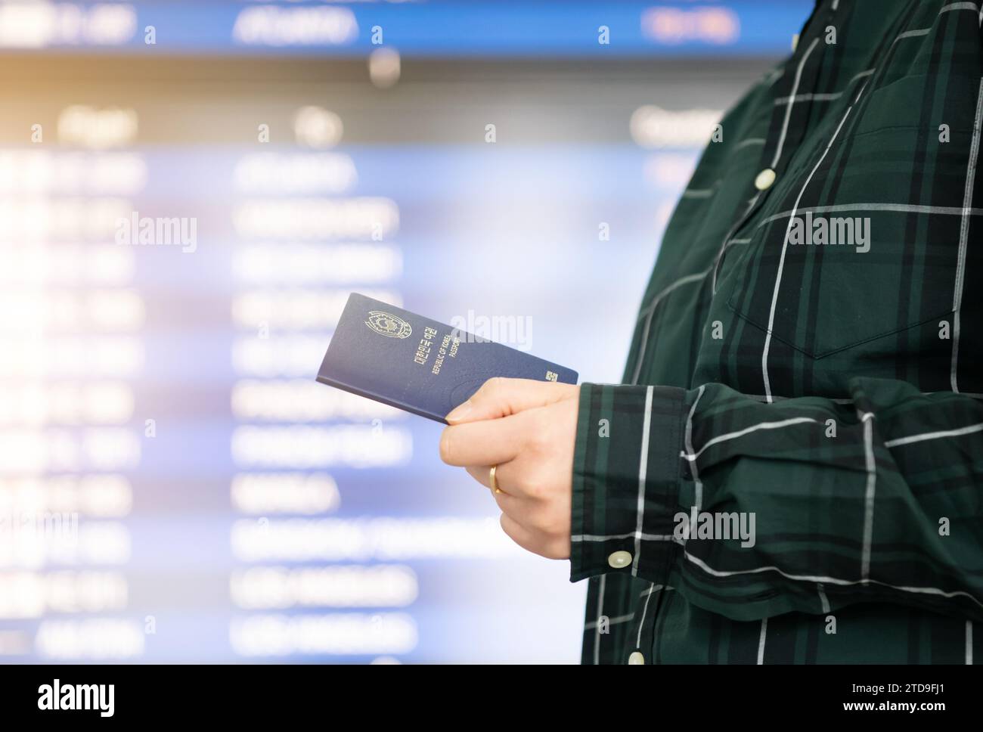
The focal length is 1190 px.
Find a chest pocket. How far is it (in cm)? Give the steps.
Position in the image: (861, 230)
Endpoints: (780, 340), (973, 92)
Size in pixels = sqrt((973 - 780)^2 + (340 - 92)^2) = 314 px
True size: about 15.8 cm
Depth = focal length * true size / size in pixels = 1190 * 15.8 / 314 = 59.9 cm
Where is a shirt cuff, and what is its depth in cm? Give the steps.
Position in the image: (625, 479)
Endpoints: (618, 570), (635, 387)
Size in pixels = sqrt((635 - 618)^2 + (570 - 387)^2) = 184 px
True size: about 8.8 cm
Depth = focal length * true size / size in pixels = 1190 * 8.8 / 184 = 56.9 cm
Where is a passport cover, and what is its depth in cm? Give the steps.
Position in the image: (420, 360)
Endpoints: (327, 348), (575, 379)
Size in pixels = sqrt((575 - 327)^2 + (379 - 348)^2) = 250 px
True size: about 13.4 cm
Depth = focal length * true size / size in pixels = 1190 * 13.4 / 250 = 63.8 cm
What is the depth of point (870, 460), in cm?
54.2
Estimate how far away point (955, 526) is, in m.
0.539
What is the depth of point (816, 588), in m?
0.560
